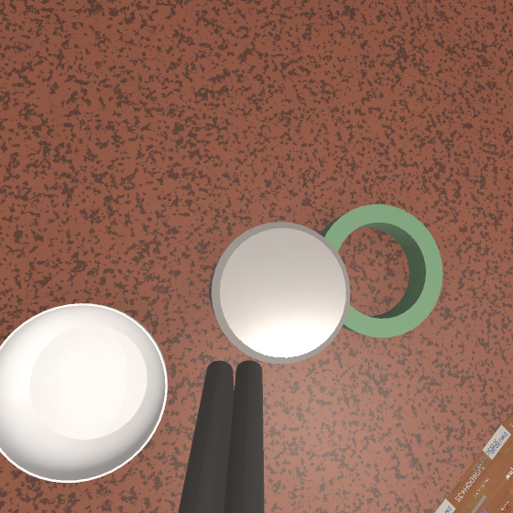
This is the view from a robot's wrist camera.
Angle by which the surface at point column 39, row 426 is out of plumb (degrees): 60
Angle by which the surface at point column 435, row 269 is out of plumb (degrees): 90
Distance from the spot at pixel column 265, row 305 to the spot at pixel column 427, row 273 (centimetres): 17.1
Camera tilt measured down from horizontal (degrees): 80
